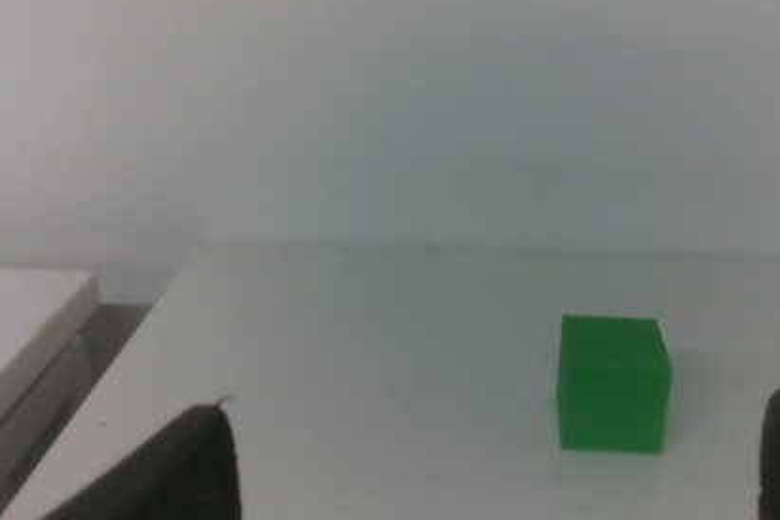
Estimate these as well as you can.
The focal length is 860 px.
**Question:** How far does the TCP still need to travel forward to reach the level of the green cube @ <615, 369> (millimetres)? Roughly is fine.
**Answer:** 263

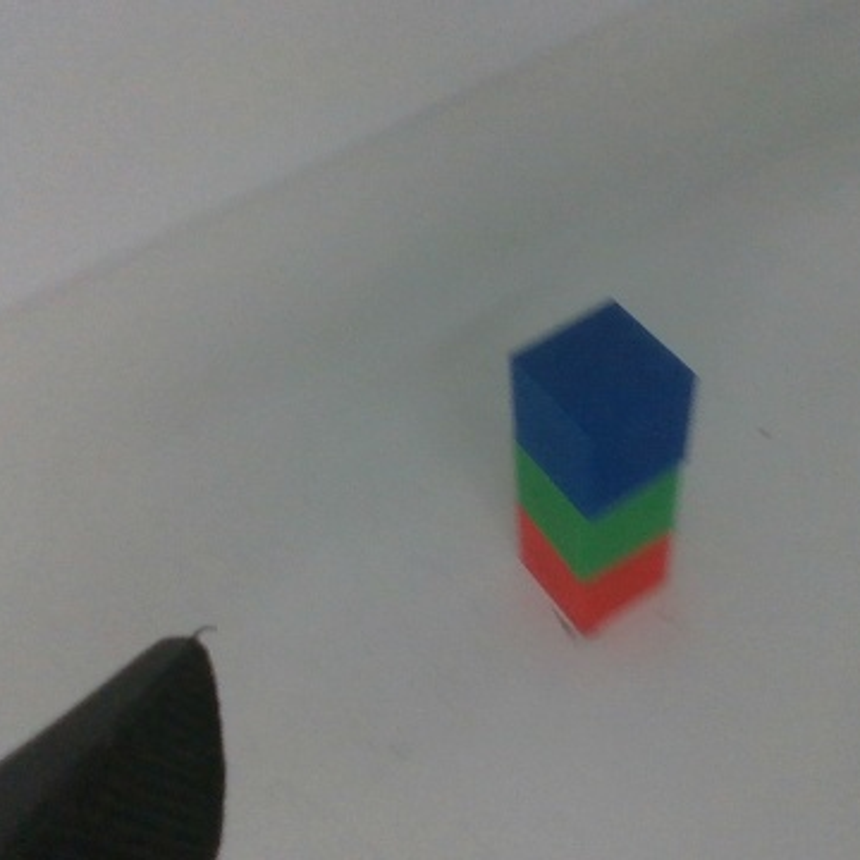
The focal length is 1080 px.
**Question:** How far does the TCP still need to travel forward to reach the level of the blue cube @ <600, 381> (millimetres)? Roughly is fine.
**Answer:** 275

